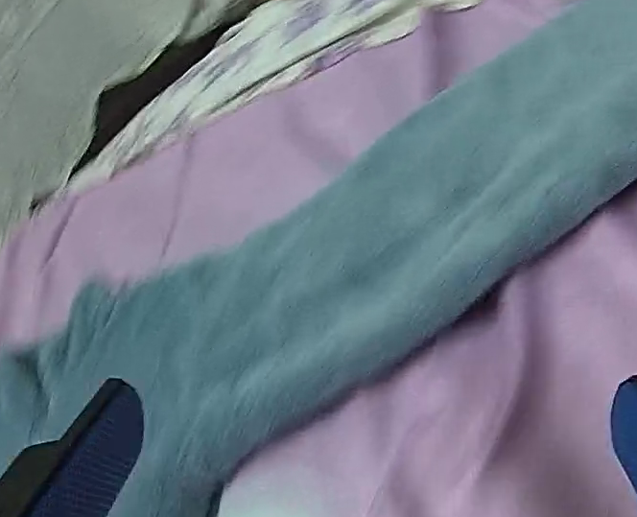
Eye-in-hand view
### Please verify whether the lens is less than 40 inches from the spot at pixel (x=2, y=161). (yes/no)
yes

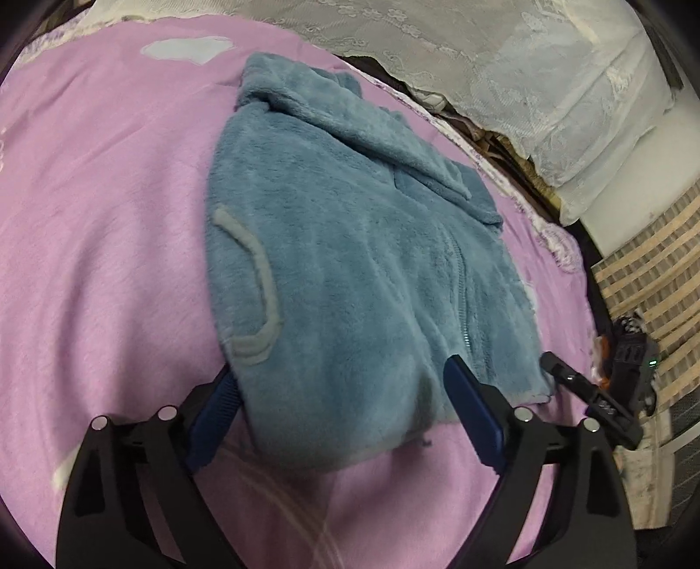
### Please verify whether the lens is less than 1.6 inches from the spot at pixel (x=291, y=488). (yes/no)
no

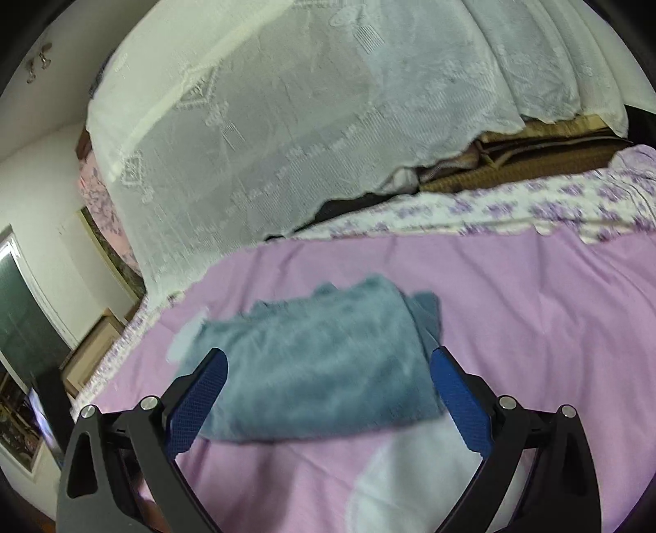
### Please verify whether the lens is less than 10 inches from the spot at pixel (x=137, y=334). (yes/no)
no

